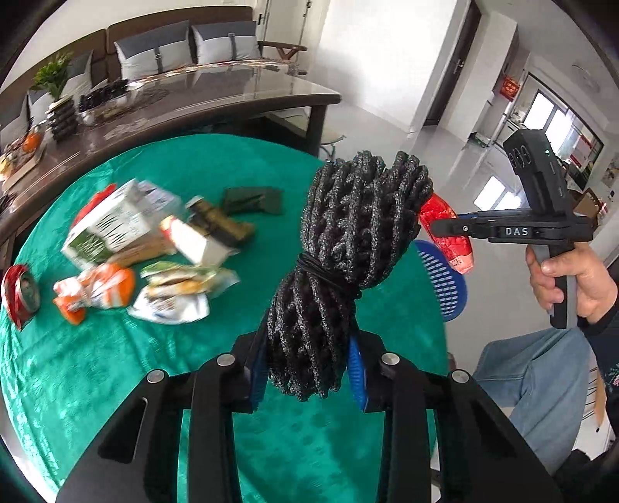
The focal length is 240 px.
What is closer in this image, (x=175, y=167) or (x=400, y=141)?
(x=175, y=167)

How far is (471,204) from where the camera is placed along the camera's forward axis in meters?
1.392

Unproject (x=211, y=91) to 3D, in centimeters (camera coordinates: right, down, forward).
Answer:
(-27.0, -46.9, 49.7)

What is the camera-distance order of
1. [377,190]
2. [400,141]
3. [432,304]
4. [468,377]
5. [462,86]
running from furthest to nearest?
[462,86] > [400,141] > [432,304] > [377,190] > [468,377]

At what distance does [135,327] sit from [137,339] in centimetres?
1.3

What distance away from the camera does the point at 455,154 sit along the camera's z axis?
6.508ft

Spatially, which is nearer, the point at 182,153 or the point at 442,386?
the point at 442,386

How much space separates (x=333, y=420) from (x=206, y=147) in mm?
430

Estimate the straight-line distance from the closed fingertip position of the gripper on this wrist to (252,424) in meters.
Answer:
0.102

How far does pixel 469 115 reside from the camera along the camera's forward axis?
2.214m

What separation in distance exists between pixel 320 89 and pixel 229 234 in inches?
26.23

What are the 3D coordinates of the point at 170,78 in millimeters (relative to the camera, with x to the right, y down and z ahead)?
(-564, -736, 627)

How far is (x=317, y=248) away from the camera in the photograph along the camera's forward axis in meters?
0.095

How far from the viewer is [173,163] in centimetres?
32.0

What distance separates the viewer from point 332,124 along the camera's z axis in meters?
1.643

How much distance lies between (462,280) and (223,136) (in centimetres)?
70.4

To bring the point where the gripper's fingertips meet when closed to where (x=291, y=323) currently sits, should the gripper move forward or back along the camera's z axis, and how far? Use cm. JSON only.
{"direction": "back", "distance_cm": 3.8}

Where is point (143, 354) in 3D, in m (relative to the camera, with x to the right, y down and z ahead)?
(-0.143, 0.083, 0.157)

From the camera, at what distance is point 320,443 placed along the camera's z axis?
144mm

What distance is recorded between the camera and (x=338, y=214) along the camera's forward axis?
9.1 cm

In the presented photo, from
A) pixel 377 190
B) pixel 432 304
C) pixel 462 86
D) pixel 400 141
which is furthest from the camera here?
pixel 462 86

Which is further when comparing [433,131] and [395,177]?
[433,131]

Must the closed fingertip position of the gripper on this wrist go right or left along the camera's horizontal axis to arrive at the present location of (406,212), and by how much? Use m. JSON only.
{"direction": "right", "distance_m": 0.038}

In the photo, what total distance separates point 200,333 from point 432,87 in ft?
8.448

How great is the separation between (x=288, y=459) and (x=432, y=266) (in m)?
0.652

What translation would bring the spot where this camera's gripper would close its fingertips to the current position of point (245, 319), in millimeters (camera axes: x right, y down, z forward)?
(-55, 18, 68)

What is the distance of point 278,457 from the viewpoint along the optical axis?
0.131 metres
